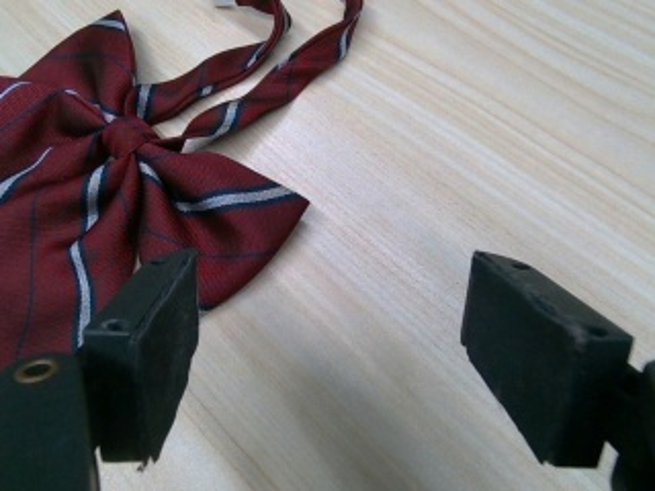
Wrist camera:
Of the surface at [287, 154] and the surface at [520, 399], the more distant from the viewpoint is the surface at [287, 154].
Of the surface at [570, 224] and the surface at [287, 397], the more distant from the viewpoint is the surface at [570, 224].
Of the surface at [535, 430] and the surface at [365, 340], the more distant from the viewpoint is the surface at [365, 340].
The depth of the surface at [496, 148] is 17 cm.
The surface at [535, 430] and the surface at [287, 154] sit about 12 cm from each other.
